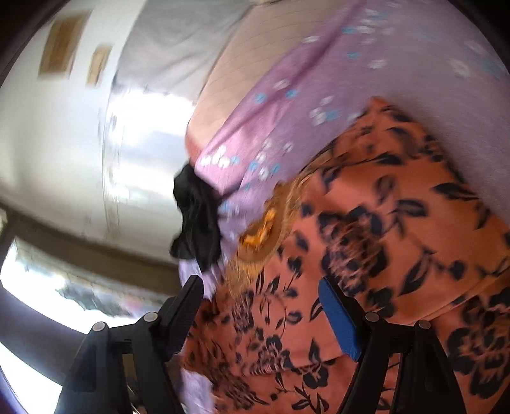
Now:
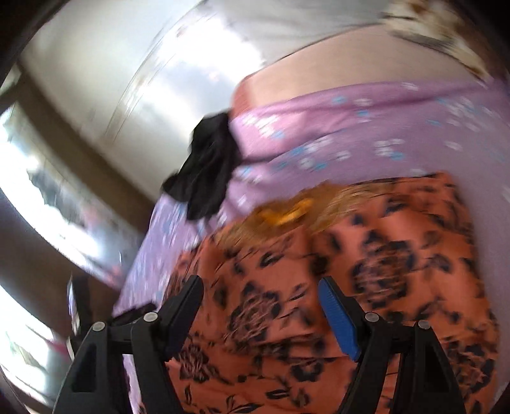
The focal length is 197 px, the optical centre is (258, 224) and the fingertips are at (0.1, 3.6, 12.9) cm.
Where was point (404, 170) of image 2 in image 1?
[341, 125]
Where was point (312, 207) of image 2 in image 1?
[275, 215]
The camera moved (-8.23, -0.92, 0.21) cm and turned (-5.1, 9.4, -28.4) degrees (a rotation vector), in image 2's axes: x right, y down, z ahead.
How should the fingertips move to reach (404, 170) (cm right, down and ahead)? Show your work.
Match in image 1: (341, 125)
Lens distortion: too large to triangulate
Depth by eye ≈ 21.1 cm
Right of the camera ≈ 20.2 cm
Down from the camera ≈ -7.5 cm
From the fingertips = (right, down, depth) - fingertips = (20.2, -7.5, 21.1) - (0.1, 3.6, 12.9) = (20.1, -11.1, 8.2) cm
Between the fingers? no
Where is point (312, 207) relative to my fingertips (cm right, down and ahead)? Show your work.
Match in image 1: (275, 215)
Lens distortion: small
Corrected for the turn = (275, 215) rotated by (5.1, -9.4, 28.4) degrees = (250, 199)
Shift in x = 250 - 312 = -62 px
Pixels from centre = 250 - 258 = -8 px
Depth = (focal length × move right - pixels from centre × move ahead) / shift = (197 × (-8.23) - (-8) × 0.21) / (-62) = (-1621.31 - (-1.68)) / (-62) = -1619.63 / (-62) = 26.1 cm
Right of the camera ≈ 7.3 cm
Down from the camera ≈ -2.4 cm
From the fingertips = (right, down, depth) - fingertips = (7.3, -2.4, 26.1) - (0.1, 3.6, 12.9) = (7.2, -6.0, 13.2) cm
Between the fingers? no
